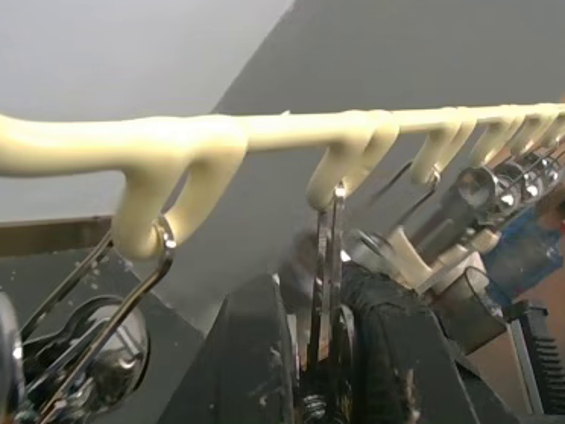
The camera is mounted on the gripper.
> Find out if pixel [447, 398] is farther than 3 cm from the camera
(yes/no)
Yes.
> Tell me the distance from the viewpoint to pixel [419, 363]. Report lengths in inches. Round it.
Approximately 3 in.
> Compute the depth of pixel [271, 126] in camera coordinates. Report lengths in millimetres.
Approximately 85 mm.
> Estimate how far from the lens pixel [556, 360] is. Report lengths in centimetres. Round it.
Approximately 19 cm.
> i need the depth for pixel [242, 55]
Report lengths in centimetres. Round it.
Approximately 108 cm.
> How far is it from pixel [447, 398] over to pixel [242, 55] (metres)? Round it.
Approximately 1.06 m.
